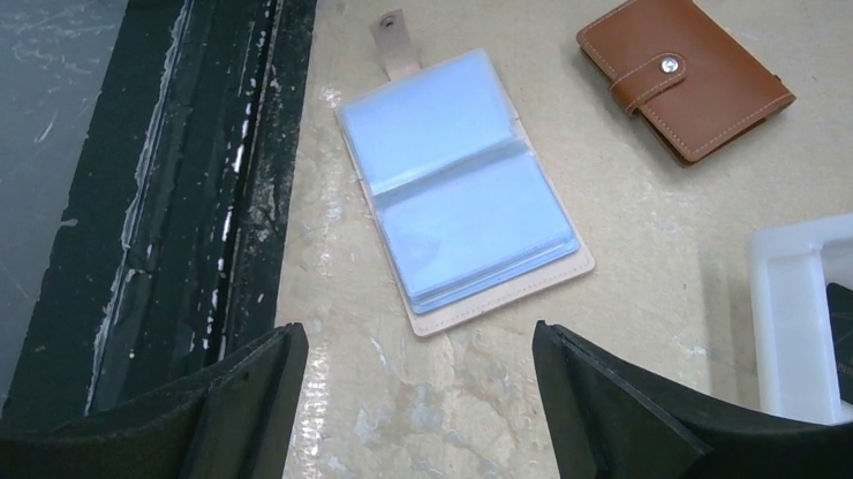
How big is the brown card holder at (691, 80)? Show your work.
Real size ≈ 10.4 cm
Opposite edges: (609, 12), (743, 133)
Size in pixels = sqrt((743 - 609)^2 + (133 - 12)^2) = 181 px
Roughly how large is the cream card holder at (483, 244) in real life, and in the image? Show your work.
Real size ≈ 18.4 cm
Opposite edges: (389, 13), (506, 303)
Size in pixels = sqrt((506 - 389)^2 + (303 - 13)^2) = 313 px
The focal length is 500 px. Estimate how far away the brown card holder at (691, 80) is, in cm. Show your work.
Distance from the camera = focal length * real size / size in pixels = 500 * 10.4 / 181 = 28.7 cm
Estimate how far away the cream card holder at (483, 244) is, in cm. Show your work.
Distance from the camera = focal length * real size / size in pixels = 500 * 18.4 / 313 = 29.4 cm
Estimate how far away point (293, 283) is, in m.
0.291
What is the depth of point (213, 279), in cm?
29.4
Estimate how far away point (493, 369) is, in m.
0.263
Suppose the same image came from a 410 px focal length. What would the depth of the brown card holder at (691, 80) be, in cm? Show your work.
Distance from the camera = focal length * real size / size in pixels = 410 * 10.4 / 181 = 23.6 cm
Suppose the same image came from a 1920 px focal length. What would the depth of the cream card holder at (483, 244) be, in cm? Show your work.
Distance from the camera = focal length * real size / size in pixels = 1920 * 18.4 / 313 = 112.9 cm
